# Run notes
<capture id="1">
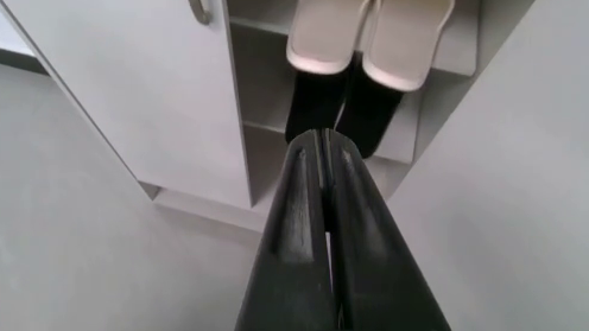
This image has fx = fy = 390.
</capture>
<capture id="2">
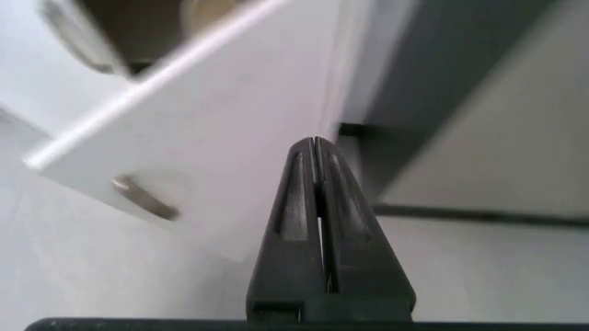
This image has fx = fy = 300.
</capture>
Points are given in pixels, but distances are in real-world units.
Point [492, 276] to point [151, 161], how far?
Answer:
1024mm
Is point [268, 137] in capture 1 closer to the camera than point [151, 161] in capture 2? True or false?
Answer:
false
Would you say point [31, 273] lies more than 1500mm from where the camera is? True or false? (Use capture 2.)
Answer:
false
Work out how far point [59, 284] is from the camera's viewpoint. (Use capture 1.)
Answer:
942mm
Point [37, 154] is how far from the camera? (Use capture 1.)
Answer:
1075mm
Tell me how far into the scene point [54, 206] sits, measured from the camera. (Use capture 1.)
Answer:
1013mm
